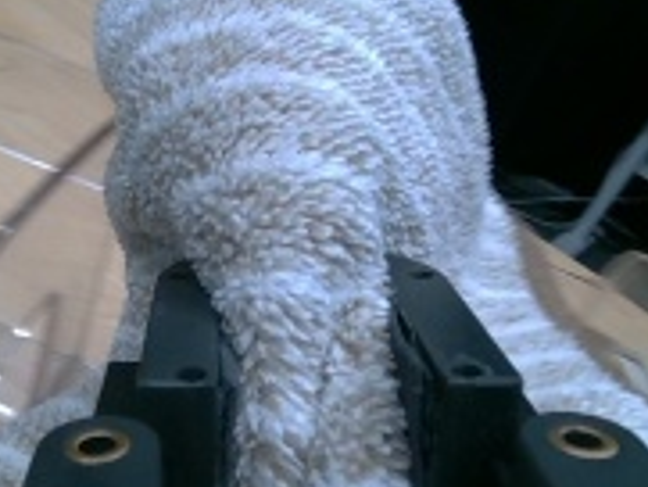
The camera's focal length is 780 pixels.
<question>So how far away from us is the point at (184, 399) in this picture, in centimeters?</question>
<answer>Looks like 7.0 cm.</answer>
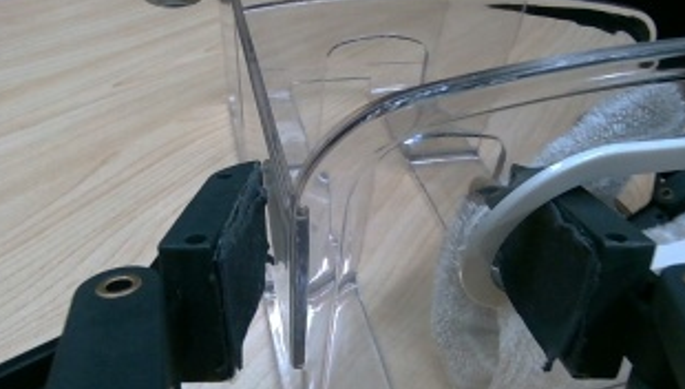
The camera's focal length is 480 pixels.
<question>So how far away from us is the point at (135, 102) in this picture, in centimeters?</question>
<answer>Looks like 30.8 cm.</answer>
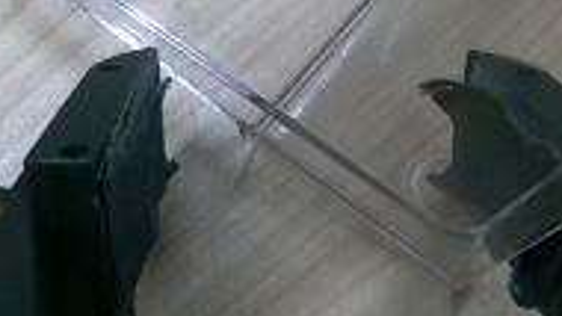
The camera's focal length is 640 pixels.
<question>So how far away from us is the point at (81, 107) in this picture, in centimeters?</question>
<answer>Looks like 8.1 cm.</answer>
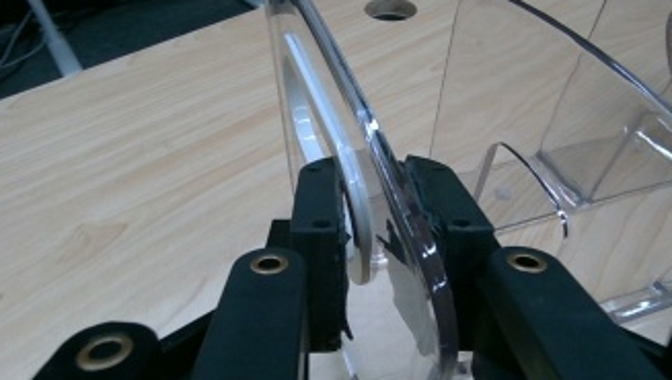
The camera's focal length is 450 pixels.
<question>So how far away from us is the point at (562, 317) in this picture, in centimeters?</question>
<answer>Looks like 6.1 cm.</answer>
